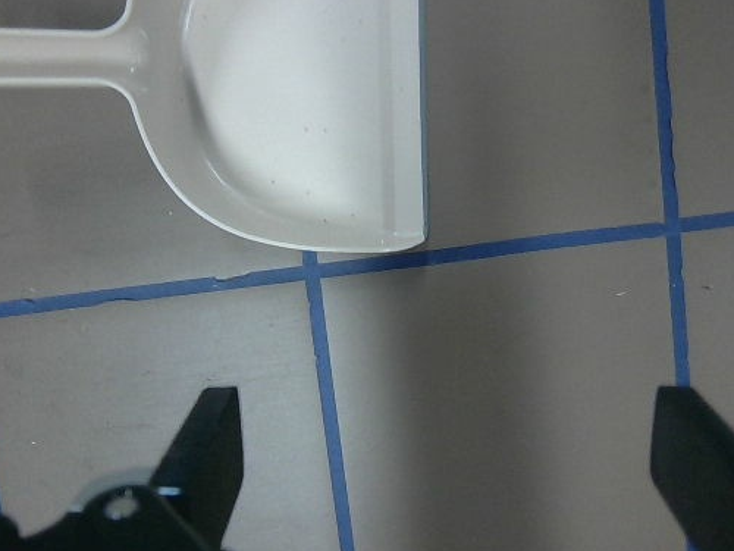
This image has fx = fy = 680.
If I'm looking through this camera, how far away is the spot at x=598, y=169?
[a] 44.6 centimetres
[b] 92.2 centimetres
[a]
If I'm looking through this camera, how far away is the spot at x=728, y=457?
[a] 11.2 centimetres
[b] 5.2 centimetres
[a]
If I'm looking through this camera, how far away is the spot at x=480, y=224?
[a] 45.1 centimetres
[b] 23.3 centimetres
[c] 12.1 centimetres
[a]
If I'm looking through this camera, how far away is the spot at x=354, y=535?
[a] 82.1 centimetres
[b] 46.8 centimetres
[b]
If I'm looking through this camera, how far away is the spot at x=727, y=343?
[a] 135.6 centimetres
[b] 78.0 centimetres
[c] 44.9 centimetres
[c]
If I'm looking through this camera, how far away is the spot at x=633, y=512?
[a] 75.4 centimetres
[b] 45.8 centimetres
[b]
